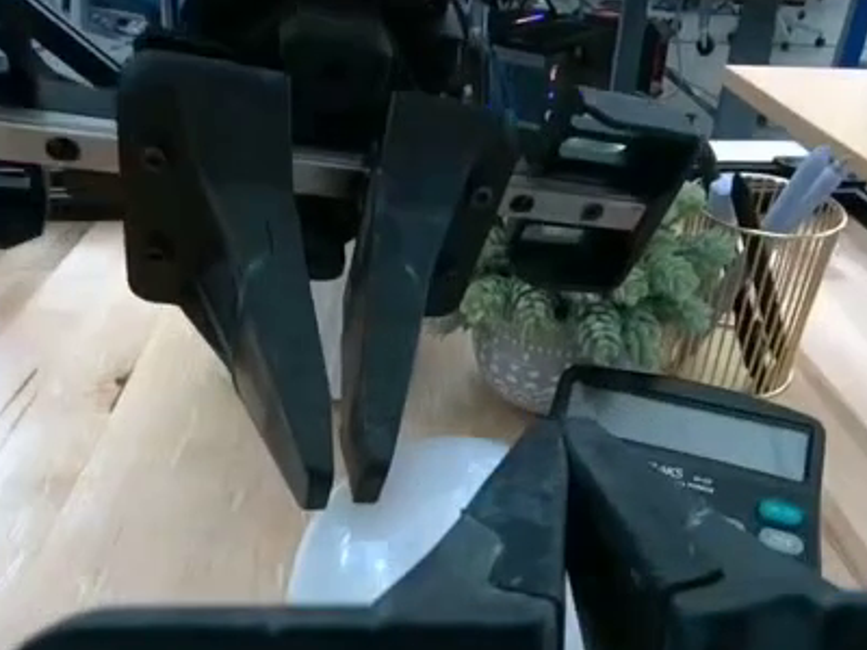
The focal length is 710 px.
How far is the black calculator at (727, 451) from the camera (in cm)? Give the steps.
Actual span: about 11.6 cm
Edges: (568, 372), (820, 498)
Apparent span = sqrt((820 - 568)^2 + (498 - 372)^2) = 282 px
Distance = focal length * actual span / apparent span = 710 * 11.6 / 282 = 29.2 cm
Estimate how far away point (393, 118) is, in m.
0.136
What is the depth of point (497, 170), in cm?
14.8
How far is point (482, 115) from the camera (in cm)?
14.2
